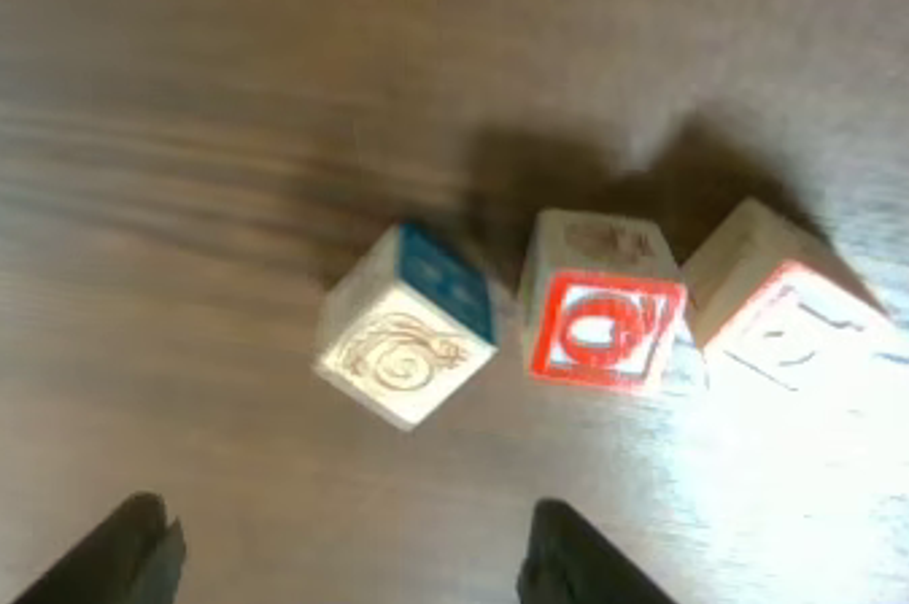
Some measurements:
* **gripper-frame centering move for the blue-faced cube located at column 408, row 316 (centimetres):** right: 1.5 and down: 3.6
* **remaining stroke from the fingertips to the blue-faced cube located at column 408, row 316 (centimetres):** 10.8
